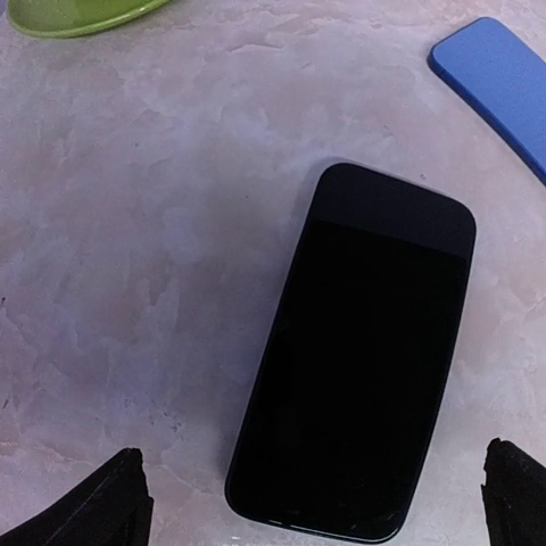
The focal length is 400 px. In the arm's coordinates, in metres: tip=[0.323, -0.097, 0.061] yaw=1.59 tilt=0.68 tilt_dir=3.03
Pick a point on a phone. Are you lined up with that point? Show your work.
Phone: pixel (485, 63)
Going straight down, the gripper lands at: (303, 439)
Gap right in the picture: about 0.102 m
Gap up in the picture: about 0.180 m
Picture right, in the arm's axes = (cos(yaw), sin(yaw)) = (cos(1.59), sin(1.59)) = (-0.019, 1.000)
Picture up, in the arm's axes = (-sin(yaw), cos(yaw)) = (-1.000, -0.019)
Move = gap right * picture right + gap up * picture up = 0.102 * (-0.019, 1.000) + 0.180 * (-1.000, -0.019) = (-0.182, 0.099) m
Target = tip + move = (0.323, -0.097) + (-0.182, 0.099) = (0.141, 0.002) m
Distance to move = sqrt((-0.182)^2 + 0.099^2) = 0.207 m
Lined up (within 0.02 m)? 0.207 >= 0.02, so no
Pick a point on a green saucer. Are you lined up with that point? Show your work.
Green saucer: pixel (34, 17)
Going straight down, the gripper lands at: (303, 439)
Gap right in the picture: about -0.161 m
Gap up in the picture: about 0.222 m
Picture right, in the arm's axes = (cos(yaw), sin(yaw)) = (cos(1.59), sin(1.59)) = (-0.019, 1.000)
Picture up, in the arm's axes = (-sin(yaw), cos(yaw)) = (-1.000, -0.019)
Move = gap right * picture right + gap up * picture up = -0.161 * (-0.019, 1.000) + 0.222 * (-1.000, -0.019) = (-0.219, -0.165) m
Target = tip + move = (0.323, -0.097) + (-0.219, -0.165) = (0.104, -0.262) m
Distance to move = sqrt((-0.219)^2 + (-0.165)^2) = 0.274 m
Lined up (within 0.02 m)? 0.274 >= 0.02, so no
